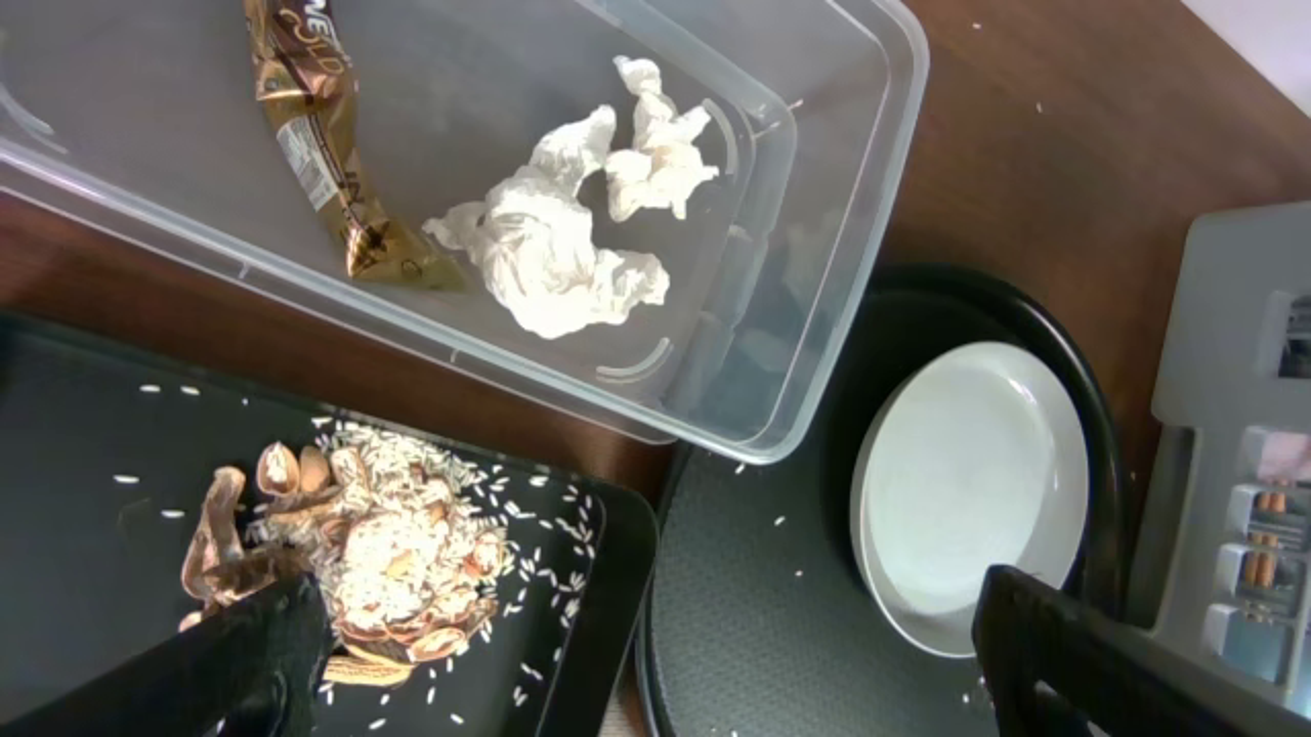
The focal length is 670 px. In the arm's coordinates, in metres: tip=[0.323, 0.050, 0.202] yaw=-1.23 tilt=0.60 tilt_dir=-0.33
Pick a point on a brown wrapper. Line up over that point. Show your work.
Brown wrapper: at (308, 89)
Going straight down, the gripper lands at: (465, 447)
Gap right in the image ~ -0.059 m
Gap up in the image ~ 0.132 m
Image right, in the arm's axes = (cos(yaw), sin(yaw)) = (cos(-1.23), sin(-1.23)) = (0.334, -0.942)
Image up, in the arm's axes = (-sin(yaw), cos(yaw)) = (0.942, 0.334)
Move = gap right * image right + gap up * image up = -0.059 * (0.334, -0.942) + 0.132 * (0.942, 0.334) = (0.105, 0.100) m
New position = tip + move = (0.323, 0.050) + (0.105, 0.100) = (0.428, 0.150) m
Distance to move = sqrt(0.105**2 + 0.100**2) = 0.145 m
Already lined up (within 0.02 m)? 0.145 >= 0.02, so no
